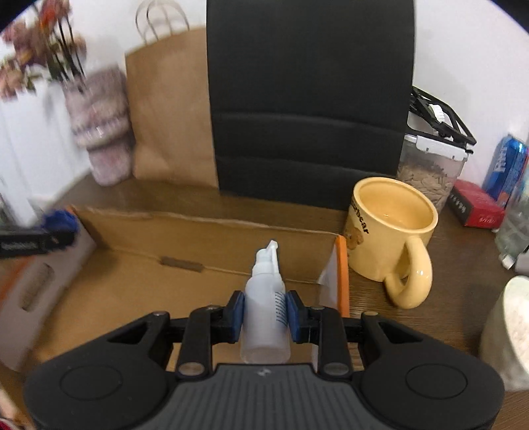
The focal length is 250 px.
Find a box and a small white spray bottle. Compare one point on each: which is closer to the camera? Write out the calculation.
Box: pixel (474, 208), depth ≈ 27.9 cm
Small white spray bottle: pixel (265, 324), depth ≈ 11.4 cm
Comparison: 11.4 < 27.9
Answer: small white spray bottle
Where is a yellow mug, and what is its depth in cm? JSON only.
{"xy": [390, 242], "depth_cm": 20.5}
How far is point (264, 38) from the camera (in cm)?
21.6
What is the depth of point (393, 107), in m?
0.228
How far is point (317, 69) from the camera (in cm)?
22.7
